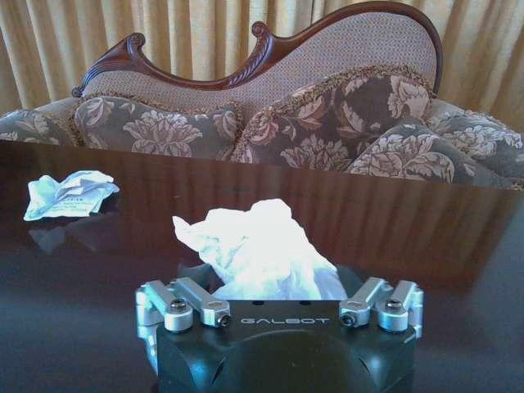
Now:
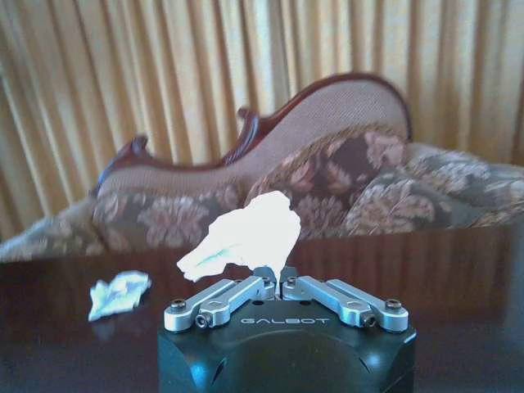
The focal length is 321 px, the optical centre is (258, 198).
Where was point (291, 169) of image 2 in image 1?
[301, 103]
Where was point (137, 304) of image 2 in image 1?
[95, 211]
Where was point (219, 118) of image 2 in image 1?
[229, 33]
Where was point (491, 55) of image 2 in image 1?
out of view
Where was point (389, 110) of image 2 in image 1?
[421, 56]
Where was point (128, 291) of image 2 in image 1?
[85, 191]
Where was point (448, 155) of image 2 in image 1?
[476, 116]
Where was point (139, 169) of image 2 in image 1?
[132, 73]
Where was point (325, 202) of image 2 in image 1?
[330, 145]
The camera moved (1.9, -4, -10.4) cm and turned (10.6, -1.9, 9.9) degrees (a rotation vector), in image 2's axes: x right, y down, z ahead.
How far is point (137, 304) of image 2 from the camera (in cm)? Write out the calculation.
Match in image 1: (95, 211)
Lens distortion: small
Without the rotation = (95, 211) rotated by (-10.6, 1.9, -9.9) degrees = (113, 298)
Shift in x = 113 - 137 = -24 px
Pixels from centre = 113 - 258 = -145 px
Depth = (focal length * move right - pixels from centre * move ahead) / shift = (321 * 1.9 - (-145) * (-10.4)) / (-24) = (609.9 - 1508) / (-24) = -898.1 / (-24) = 37.4 cm
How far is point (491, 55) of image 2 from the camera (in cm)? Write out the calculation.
Match in image 1: out of view, so can't triangulate
Depth ~ 196.6 cm
